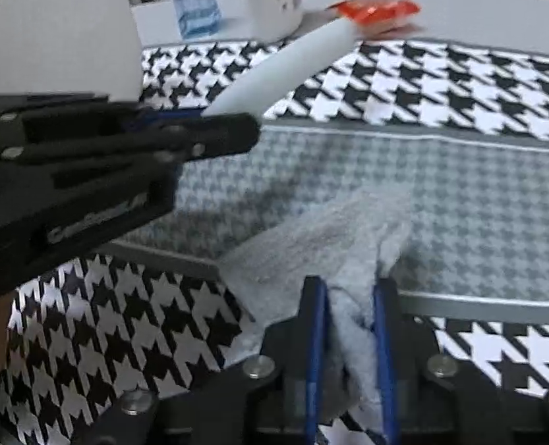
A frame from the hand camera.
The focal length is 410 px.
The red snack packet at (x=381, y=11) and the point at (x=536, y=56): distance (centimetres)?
Approximately 13.9 centimetres.
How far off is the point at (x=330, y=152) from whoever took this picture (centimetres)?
Maybe 23.1 centimetres.
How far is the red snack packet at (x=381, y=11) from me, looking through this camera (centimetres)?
The camera is 29.8 centimetres from the red snack packet at (x=381, y=11).
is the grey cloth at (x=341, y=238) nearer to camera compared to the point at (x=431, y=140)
Yes
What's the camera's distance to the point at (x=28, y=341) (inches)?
Close to 7.4 inches.
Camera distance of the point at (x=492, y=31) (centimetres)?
The depth is 29.6 centimetres.
